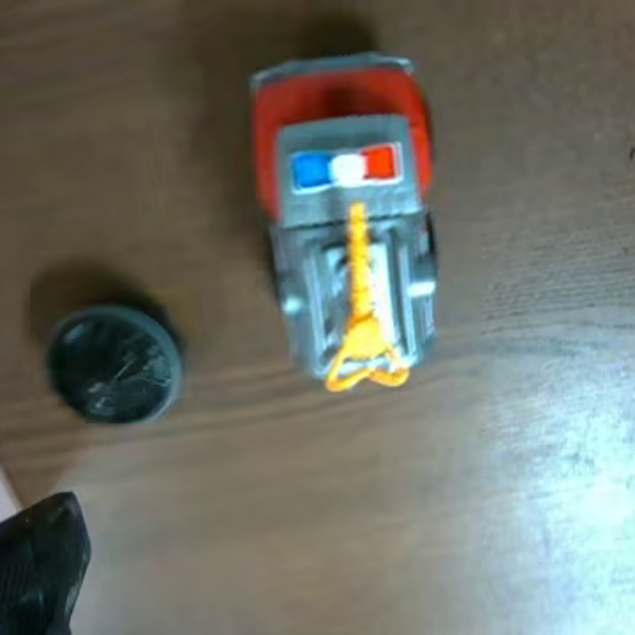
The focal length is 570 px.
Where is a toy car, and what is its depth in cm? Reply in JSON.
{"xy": [343, 133], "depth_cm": 16.3}
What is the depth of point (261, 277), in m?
0.241
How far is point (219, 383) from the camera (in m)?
0.255
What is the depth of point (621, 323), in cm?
25.9
